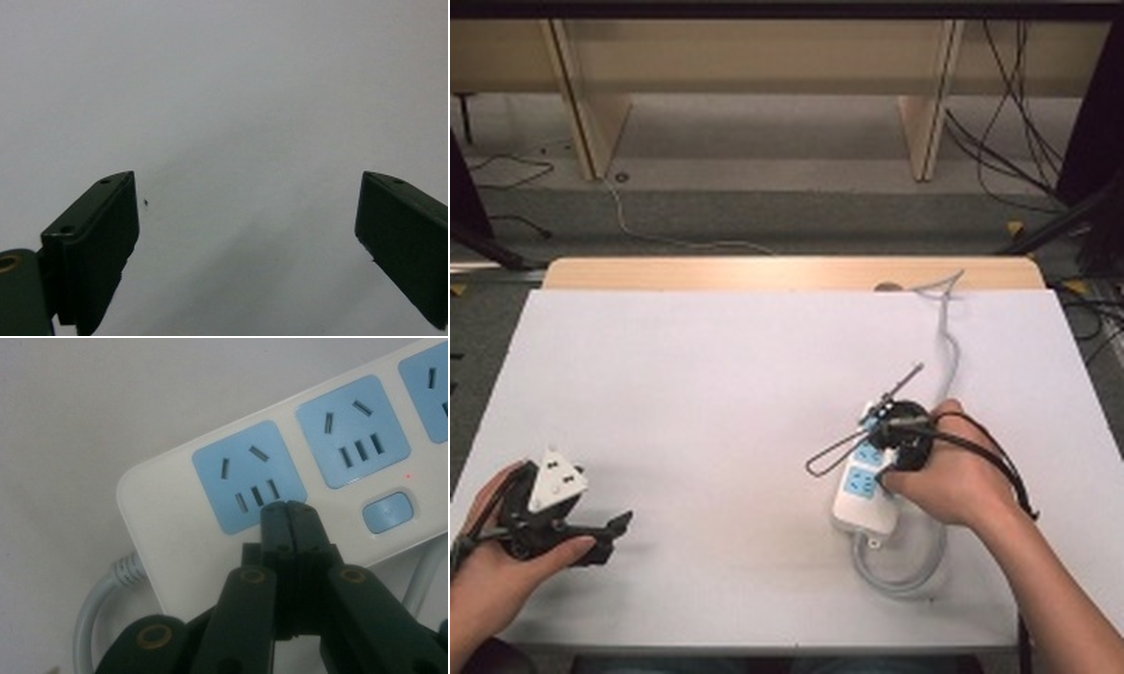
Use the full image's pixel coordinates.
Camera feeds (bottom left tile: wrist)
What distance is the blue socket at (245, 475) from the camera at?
about 0.113 m

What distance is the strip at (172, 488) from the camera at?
about 0.114 m

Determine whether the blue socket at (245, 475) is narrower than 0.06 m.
yes

